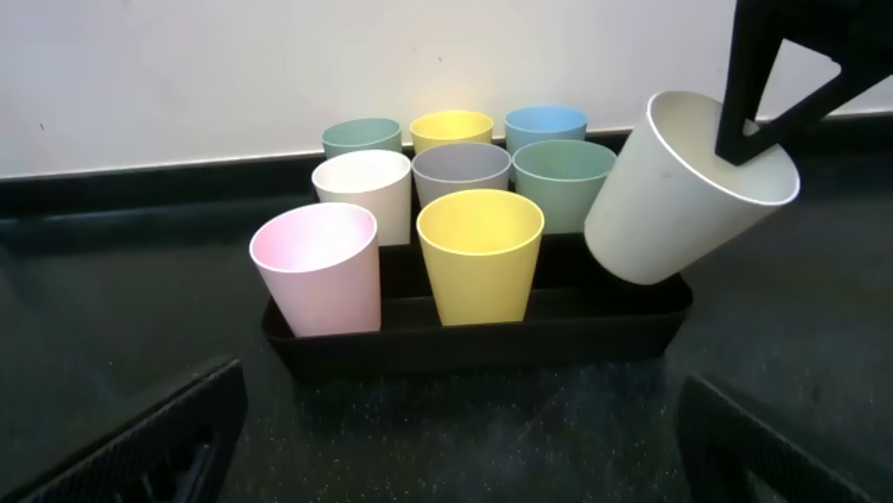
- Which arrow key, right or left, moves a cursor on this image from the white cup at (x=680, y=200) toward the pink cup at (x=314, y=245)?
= left
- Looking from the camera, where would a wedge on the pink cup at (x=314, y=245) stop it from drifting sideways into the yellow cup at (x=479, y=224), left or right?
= right
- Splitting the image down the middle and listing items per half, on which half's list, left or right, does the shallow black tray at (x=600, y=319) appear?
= right
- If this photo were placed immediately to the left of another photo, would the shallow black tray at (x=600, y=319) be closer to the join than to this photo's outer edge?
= yes
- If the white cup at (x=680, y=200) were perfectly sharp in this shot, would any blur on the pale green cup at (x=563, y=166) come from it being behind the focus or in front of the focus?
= behind the focus
